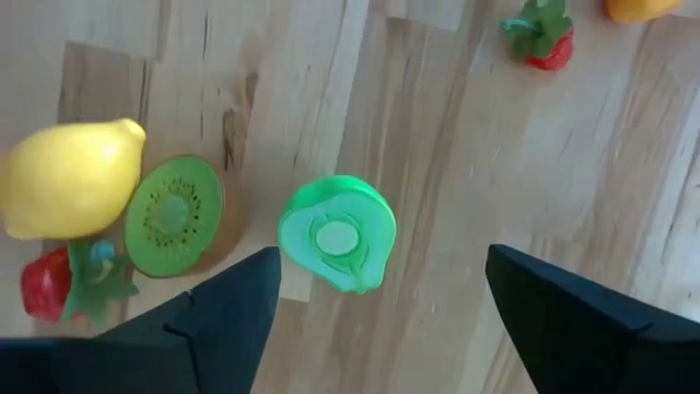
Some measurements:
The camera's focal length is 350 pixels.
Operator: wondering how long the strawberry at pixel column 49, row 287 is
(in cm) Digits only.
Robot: 2.6
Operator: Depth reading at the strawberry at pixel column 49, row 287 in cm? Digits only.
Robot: 13.5
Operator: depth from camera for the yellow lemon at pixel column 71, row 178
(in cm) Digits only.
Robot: 12.6
